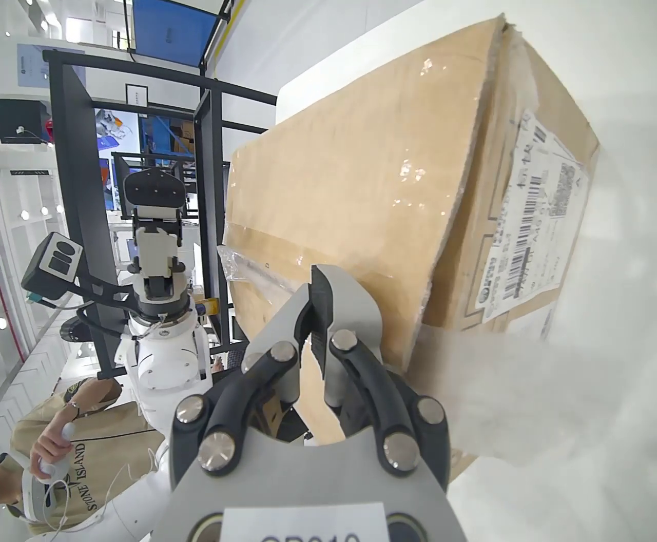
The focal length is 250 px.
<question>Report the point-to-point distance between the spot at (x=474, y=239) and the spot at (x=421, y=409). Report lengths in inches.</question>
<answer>2.3</answer>
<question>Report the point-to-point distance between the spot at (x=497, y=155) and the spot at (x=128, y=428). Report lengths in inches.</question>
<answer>40.8</answer>
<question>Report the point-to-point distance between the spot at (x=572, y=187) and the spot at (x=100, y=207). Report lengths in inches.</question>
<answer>37.4</answer>
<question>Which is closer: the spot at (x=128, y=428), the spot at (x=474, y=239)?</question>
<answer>spot at (x=474, y=239)</answer>
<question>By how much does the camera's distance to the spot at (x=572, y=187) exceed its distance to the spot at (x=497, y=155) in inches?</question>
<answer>1.9</answer>
